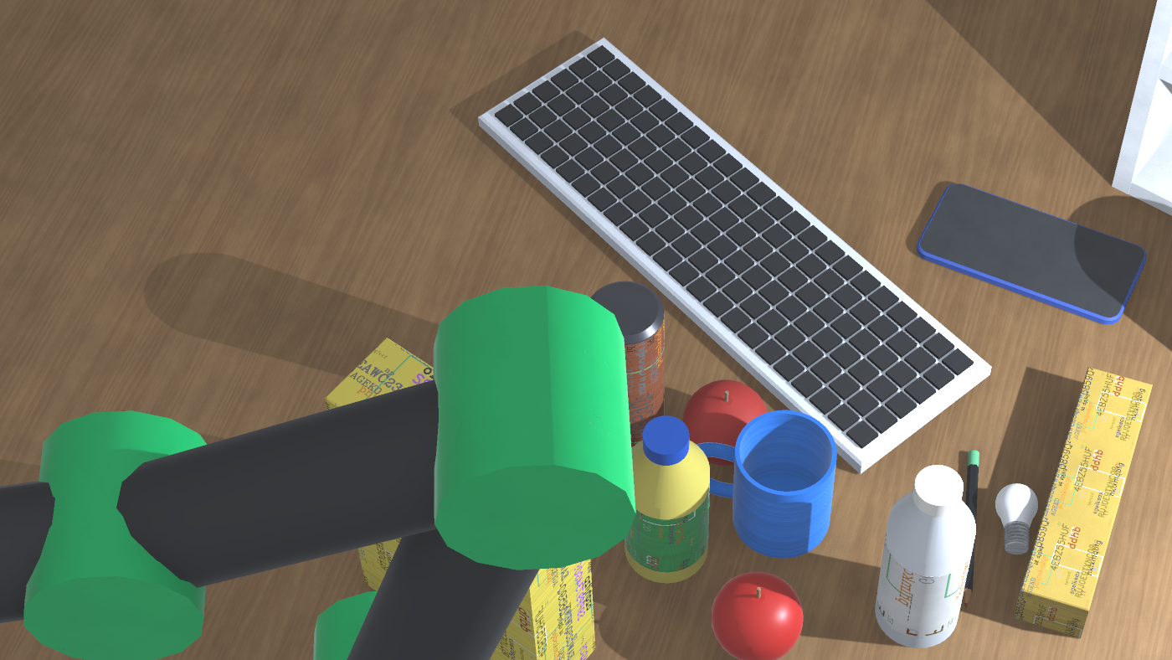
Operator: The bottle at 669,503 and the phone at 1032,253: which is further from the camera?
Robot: the phone
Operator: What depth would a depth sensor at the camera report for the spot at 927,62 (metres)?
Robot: ~1.82 metres
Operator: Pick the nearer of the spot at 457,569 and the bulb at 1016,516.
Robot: the spot at 457,569
